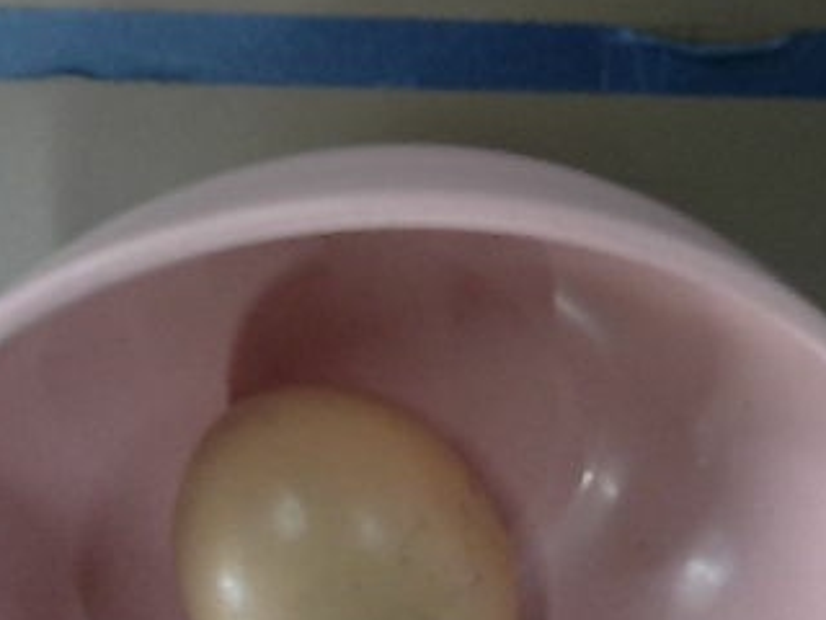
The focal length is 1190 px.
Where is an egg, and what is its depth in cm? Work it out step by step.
Position in the image: (342, 551)
Edge pixels: (179, 574), (514, 574)
Size in pixels = 514 - 179 = 335 px
Physical size ~ 4.7 cm
Distance = focal length * physical size / size in pixels = 1190 * 4.7 / 335 = 16.7 cm
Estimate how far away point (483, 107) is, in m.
0.160
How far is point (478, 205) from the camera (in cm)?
12.5
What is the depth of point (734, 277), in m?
0.133
